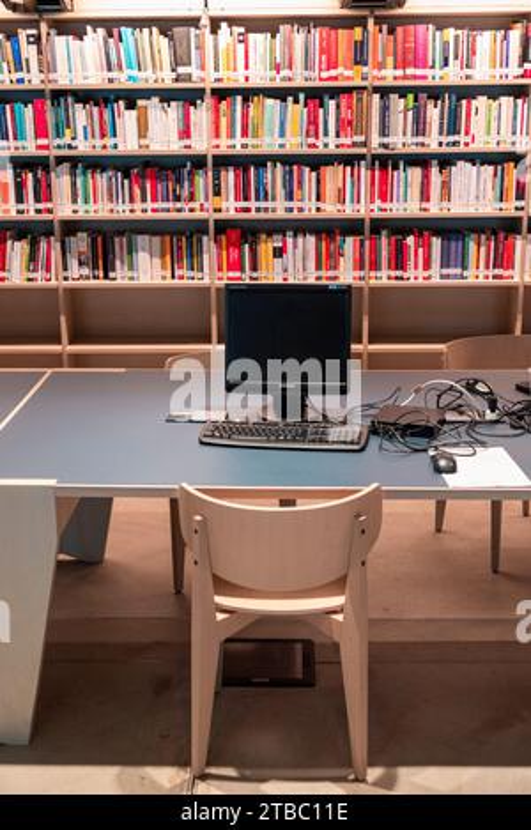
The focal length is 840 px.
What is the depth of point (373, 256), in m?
4.473
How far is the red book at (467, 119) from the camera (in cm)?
430.1
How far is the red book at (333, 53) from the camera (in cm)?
421.3
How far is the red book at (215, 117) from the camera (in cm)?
429.7
